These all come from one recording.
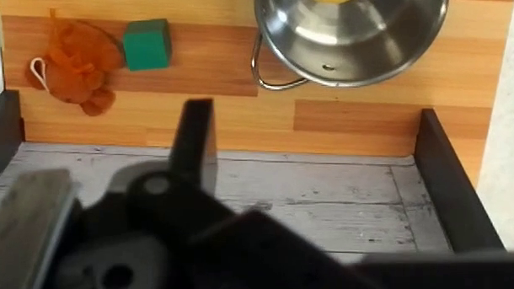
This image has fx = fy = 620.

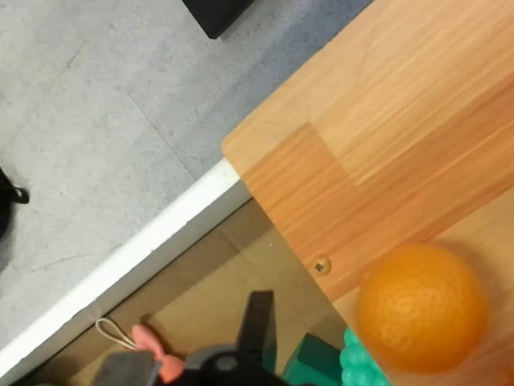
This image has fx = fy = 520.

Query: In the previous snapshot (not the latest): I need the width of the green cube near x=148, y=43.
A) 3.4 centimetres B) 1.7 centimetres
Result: A) 3.4 centimetres
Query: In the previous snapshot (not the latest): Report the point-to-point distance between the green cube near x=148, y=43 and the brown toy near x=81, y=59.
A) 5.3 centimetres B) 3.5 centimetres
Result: A) 5.3 centimetres
